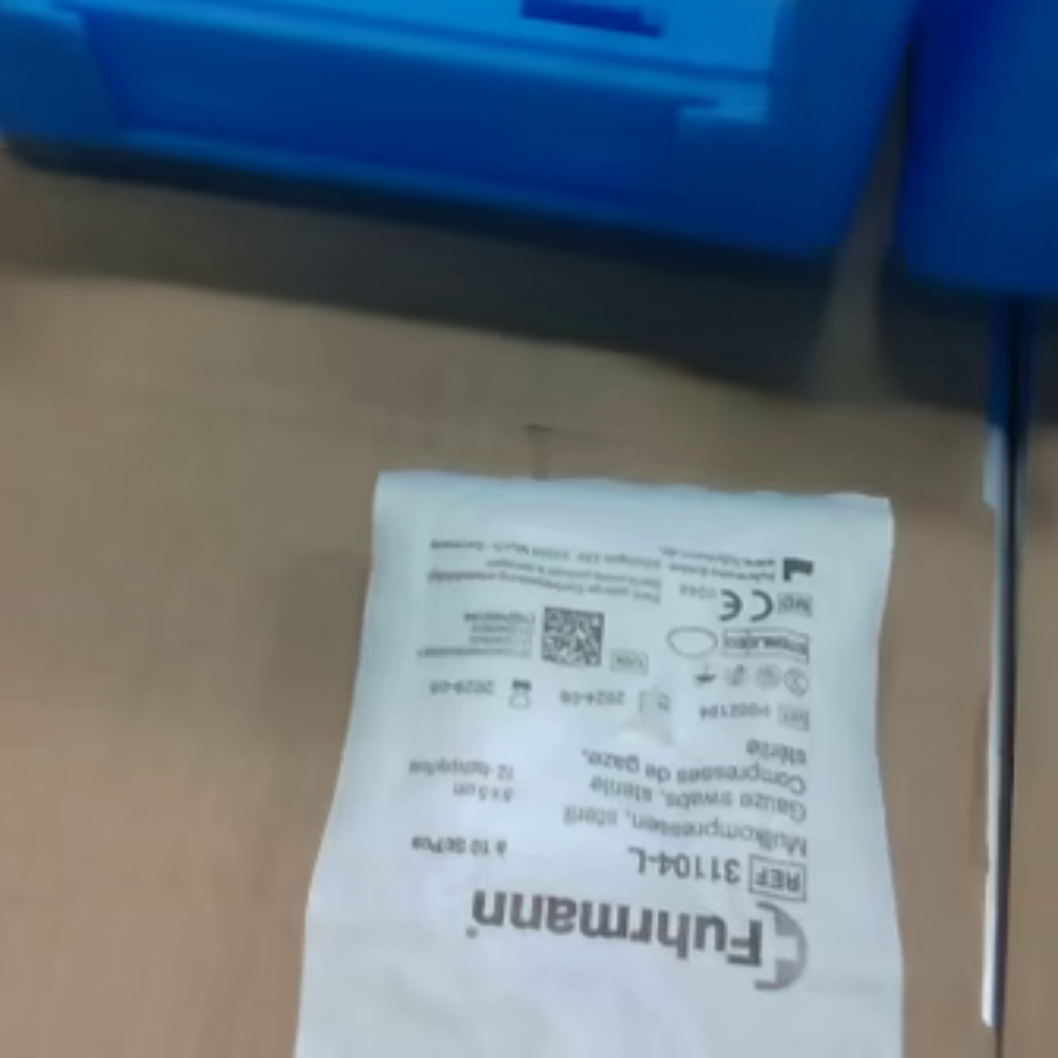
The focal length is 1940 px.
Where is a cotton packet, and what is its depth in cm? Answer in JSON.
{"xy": [606, 776], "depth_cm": 24.9}
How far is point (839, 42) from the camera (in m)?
0.253
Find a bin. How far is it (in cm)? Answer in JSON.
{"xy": [414, 67], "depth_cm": 28.3}
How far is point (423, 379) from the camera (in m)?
0.316
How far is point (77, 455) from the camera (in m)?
0.305
